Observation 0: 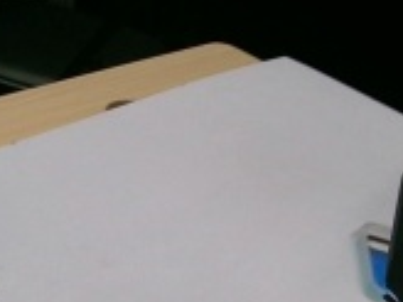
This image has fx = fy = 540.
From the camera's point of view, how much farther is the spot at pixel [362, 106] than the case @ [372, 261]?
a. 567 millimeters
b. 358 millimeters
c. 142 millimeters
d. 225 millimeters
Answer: d. 225 millimeters
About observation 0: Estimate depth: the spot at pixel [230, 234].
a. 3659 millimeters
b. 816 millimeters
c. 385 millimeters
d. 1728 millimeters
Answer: c. 385 millimeters
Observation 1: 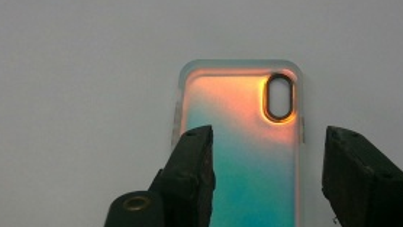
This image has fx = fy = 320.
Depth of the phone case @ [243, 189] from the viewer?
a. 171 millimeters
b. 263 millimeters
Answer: a. 171 millimeters
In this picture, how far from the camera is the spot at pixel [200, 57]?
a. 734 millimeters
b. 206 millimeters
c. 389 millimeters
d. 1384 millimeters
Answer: b. 206 millimeters
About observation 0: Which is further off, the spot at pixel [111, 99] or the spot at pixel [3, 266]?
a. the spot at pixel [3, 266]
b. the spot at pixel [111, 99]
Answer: b. the spot at pixel [111, 99]
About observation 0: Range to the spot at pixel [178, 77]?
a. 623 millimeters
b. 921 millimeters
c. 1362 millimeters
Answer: a. 623 millimeters
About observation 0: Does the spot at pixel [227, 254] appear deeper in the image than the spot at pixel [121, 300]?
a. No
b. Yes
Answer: b. Yes
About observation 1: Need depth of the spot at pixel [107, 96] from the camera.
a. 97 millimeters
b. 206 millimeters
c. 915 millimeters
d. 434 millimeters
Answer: b. 206 millimeters
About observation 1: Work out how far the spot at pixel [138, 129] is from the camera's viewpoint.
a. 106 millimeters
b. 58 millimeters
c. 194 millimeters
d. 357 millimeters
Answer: c. 194 millimeters
